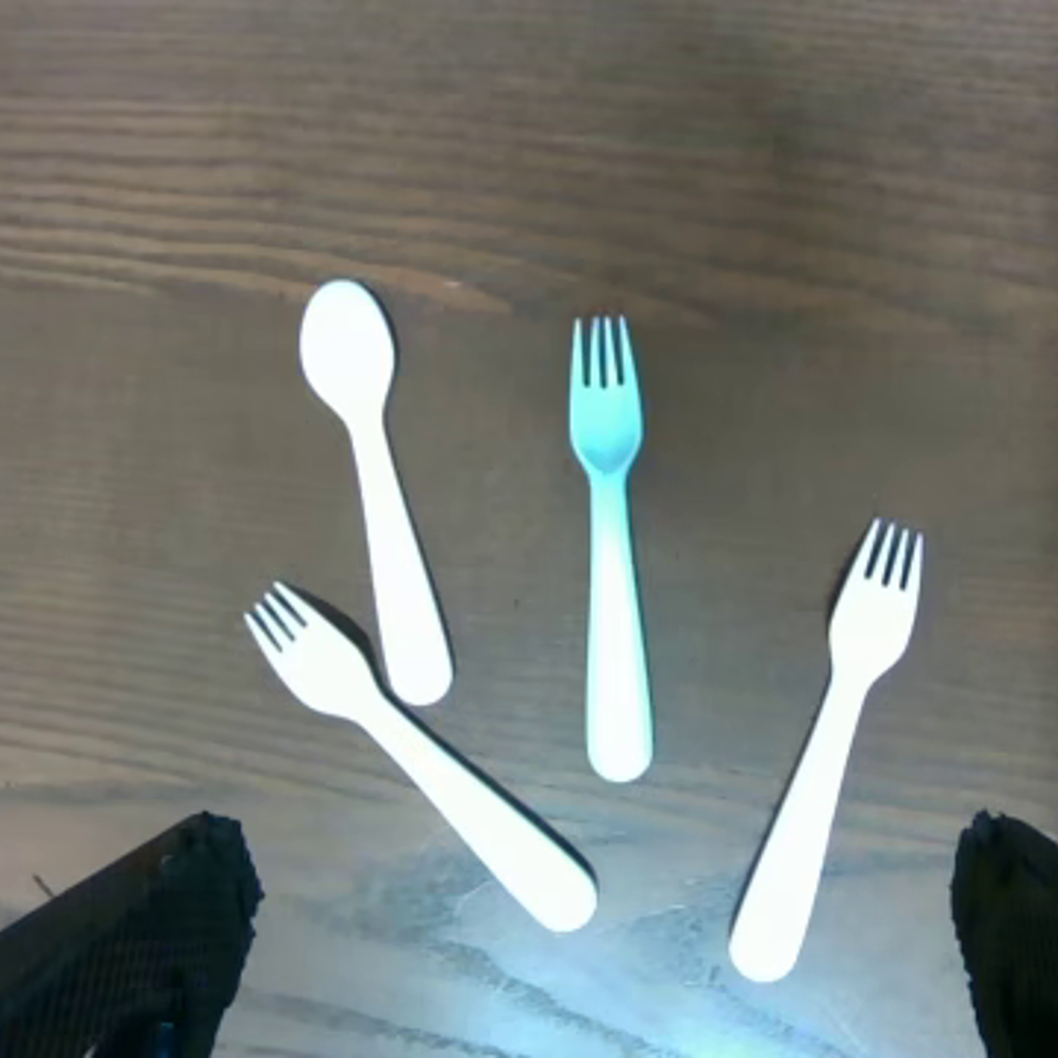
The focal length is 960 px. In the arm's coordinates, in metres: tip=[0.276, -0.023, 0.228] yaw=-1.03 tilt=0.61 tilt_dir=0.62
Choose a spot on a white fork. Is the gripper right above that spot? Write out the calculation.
White fork: at (874, 612)
Where the gripper would land: (627, 733)
Error right in the image ≈ 0.084 m
Error up in the image ≈ 0.041 m
Image right, in the arm's axes = (cos(yaw), sin(yaw)) = (cos(-1.03), sin(-1.03)) = (0.515, -0.857)
Image up, in the arm's axes = (-sin(yaw), cos(yaw)) = (0.857, 0.515)
Move = error right * image right + error up * image up = 0.084 * (0.515, -0.857) + 0.041 * (0.857, 0.515) = (0.078, -0.051) m
Target = tip + move = (0.276, -0.023) + (0.078, -0.051) = (0.354, -0.074) m
Length of the move = sqrt(0.078^2 + (-0.051)^2) = 0.093 m
Lined up (within 0.02 m)? 0.093 >= 0.02, so no
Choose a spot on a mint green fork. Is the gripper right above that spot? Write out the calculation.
Mint green fork: at (606, 407)
Where the gripper would land: (627, 733)
Error right in the image ≈ -0.007 m
Error up in the image ≈ 0.114 m
Image right, in the arm's axes = (cos(yaw), sin(yaw)) = (cos(-1.03), sin(-1.03)) = (0.515, -0.857)
Image up, in the arm's axes = (-sin(yaw), cos(yaw)) = (0.857, 0.515)
Move = error right * image right + error up * image up = -0.007 * (0.515, -0.857) + 0.114 * (0.857, 0.515) = (0.094, 0.065) m
Target = tip + move = (0.276, -0.023) + (0.094, 0.065) = (0.370, 0.042) m
Length of the move = sqrt(0.094^2 + 0.065^2) = 0.114 m
Lined up (within 0.02 m)? 0.114 >= 0.02, so no
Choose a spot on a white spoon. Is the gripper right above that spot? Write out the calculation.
White spoon: at (345, 342)
Where the gripper would land: (627, 733)
Error right in the image ≈ -0.104 m
Error up in the image ≈ 0.141 m
Image right, in the arm's axes = (cos(yaw), sin(yaw)) = (cos(-1.03), sin(-1.03)) = (0.515, -0.857)
Image up, in the arm's axes = (-sin(yaw), cos(yaw)) = (0.857, 0.515)
Move = error right * image right + error up * image up = -0.104 * (0.515, -0.857) + 0.141 * (0.857, 0.515) = (0.067, 0.162) m
Target = tip + move = (0.276, -0.023) + (0.067, 0.162) = (0.343, 0.139) m
Length of the move = sqrt(0.067^2 + 0.162^2) = 0.175 m
Lined up (within 0.02 m)? 0.175 >= 0.02, so no
